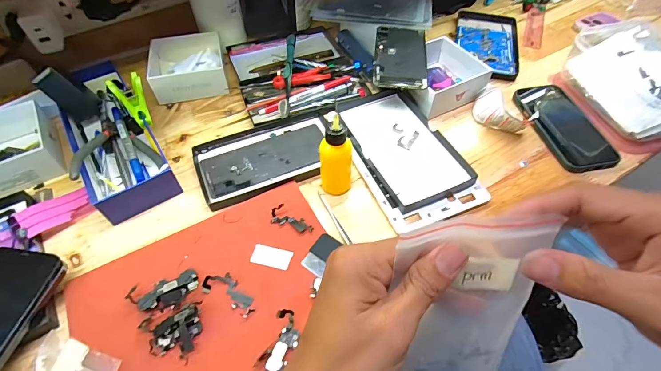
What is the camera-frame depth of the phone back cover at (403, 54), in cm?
49.1
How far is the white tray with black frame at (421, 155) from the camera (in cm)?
43.4
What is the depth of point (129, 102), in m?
0.414
